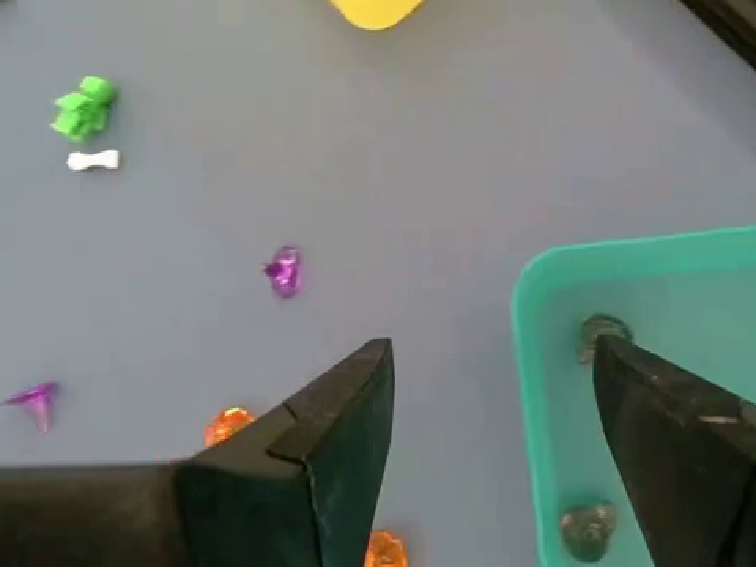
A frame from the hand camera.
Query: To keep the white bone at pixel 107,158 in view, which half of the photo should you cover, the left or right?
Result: Right.
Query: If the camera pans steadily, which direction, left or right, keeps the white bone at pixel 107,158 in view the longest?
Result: Left.
